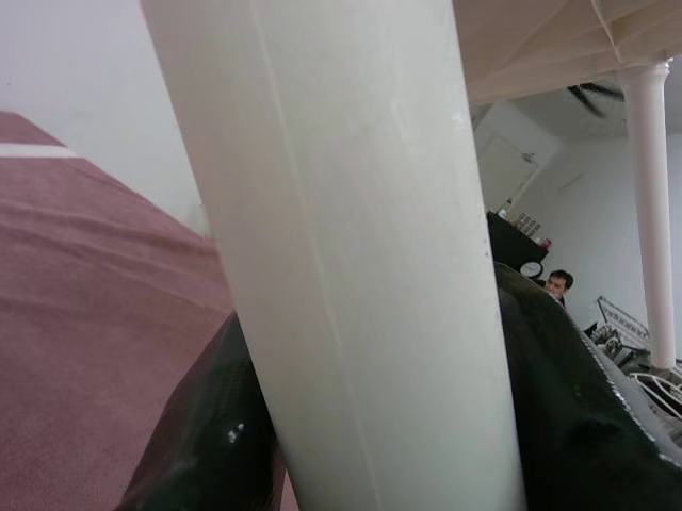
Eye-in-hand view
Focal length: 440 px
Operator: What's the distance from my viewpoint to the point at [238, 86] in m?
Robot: 0.060 m.
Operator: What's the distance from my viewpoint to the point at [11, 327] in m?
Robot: 0.298 m.
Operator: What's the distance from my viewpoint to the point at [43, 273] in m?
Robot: 0.360 m.
